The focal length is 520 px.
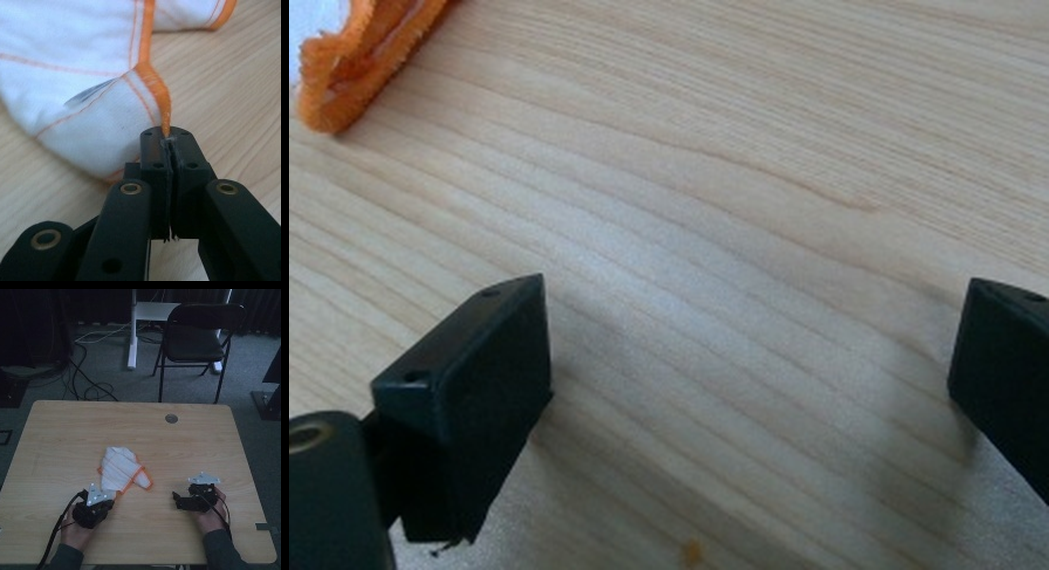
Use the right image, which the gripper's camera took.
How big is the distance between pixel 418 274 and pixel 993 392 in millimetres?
114

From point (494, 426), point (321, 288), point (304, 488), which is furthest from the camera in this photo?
point (321, 288)

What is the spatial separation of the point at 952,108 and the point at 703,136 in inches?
2.62

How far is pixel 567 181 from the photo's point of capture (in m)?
0.126

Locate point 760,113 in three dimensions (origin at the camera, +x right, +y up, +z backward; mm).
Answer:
(24, 45, -134)

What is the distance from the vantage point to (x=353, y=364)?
0.107 meters

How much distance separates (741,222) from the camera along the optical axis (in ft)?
0.386

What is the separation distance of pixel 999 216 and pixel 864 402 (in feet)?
0.189

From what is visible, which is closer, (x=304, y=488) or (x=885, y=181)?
(x=304, y=488)

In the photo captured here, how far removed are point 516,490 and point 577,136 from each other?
0.084 meters

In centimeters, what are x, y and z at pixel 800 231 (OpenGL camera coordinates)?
(3.0, 1.2, -11.6)

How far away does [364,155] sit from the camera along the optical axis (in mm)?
134

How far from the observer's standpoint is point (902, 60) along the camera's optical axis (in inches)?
5.52

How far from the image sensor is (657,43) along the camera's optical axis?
14.8 centimetres

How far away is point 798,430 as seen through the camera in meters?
0.095

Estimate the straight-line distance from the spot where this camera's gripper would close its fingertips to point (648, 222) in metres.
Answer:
0.030

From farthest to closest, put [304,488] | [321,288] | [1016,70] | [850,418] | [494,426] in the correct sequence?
[1016,70] → [321,288] → [850,418] → [494,426] → [304,488]

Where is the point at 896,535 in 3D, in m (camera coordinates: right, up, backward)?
(0.039, -0.043, -0.086)

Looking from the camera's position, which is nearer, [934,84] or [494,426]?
[494,426]

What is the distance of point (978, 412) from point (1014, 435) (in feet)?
0.050

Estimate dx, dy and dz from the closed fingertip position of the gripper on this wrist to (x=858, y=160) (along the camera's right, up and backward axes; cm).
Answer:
(3.1, 3.7, -1.3)

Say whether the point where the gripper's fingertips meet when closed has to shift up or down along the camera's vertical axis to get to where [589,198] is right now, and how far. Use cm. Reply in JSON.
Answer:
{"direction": "up", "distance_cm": 2.7}

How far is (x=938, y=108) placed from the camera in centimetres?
13.1

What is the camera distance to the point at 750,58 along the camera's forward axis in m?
0.143

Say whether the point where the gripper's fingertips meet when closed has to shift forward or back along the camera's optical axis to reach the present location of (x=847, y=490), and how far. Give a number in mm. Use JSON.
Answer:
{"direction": "back", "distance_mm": 22}

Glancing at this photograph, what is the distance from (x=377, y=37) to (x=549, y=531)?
130 millimetres

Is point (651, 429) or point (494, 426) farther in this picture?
point (651, 429)
